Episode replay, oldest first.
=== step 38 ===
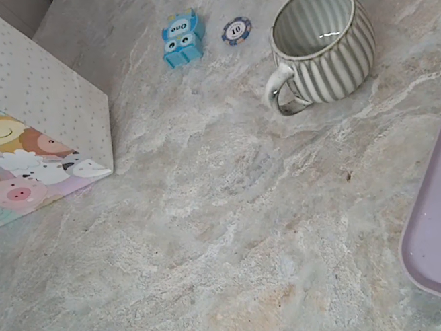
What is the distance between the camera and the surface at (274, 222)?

436 millimetres

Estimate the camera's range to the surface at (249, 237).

445 millimetres

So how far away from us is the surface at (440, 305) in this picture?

329 millimetres

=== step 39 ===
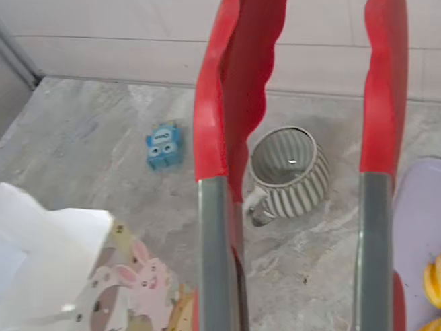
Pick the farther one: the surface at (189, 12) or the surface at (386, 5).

The surface at (189, 12)

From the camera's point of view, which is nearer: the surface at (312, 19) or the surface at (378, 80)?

The surface at (378, 80)

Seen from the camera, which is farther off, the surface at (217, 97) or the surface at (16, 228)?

The surface at (16, 228)

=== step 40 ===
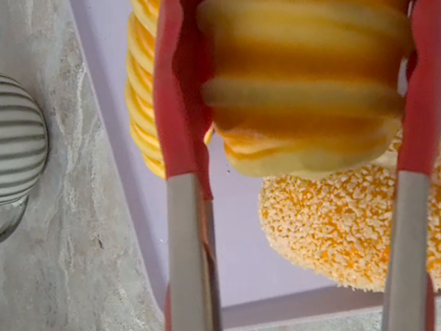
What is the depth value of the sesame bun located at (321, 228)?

164 millimetres

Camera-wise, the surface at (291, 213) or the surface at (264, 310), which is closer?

The surface at (291, 213)

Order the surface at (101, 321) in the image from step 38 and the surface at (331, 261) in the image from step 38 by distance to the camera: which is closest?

The surface at (331, 261) in the image from step 38

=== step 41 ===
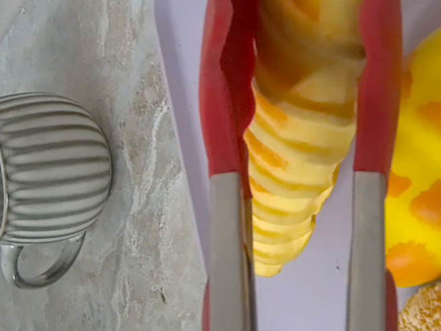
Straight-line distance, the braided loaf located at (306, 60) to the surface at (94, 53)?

277 millimetres

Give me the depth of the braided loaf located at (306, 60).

125 millimetres

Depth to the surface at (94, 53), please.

370 millimetres

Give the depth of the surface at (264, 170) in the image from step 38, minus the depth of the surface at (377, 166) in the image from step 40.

314 millimetres

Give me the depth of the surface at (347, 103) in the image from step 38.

452 millimetres

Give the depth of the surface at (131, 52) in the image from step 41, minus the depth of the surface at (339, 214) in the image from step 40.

176 millimetres

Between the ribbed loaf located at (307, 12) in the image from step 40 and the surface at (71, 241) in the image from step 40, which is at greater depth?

The surface at (71, 241) in the image from step 40

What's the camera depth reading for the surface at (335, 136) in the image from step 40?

102 millimetres

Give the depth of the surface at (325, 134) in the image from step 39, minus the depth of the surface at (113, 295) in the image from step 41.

254 millimetres

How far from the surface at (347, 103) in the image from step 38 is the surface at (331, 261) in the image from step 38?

155 millimetres

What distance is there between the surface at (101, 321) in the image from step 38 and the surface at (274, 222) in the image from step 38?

206 millimetres

